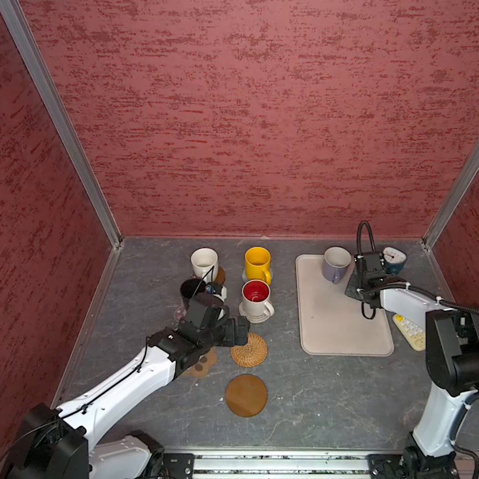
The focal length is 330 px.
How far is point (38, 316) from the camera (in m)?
0.847
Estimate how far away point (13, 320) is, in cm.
75.8
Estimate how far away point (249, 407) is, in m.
0.852
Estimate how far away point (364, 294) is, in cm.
77.2
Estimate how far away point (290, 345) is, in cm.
96.7
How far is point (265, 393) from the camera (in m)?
0.878
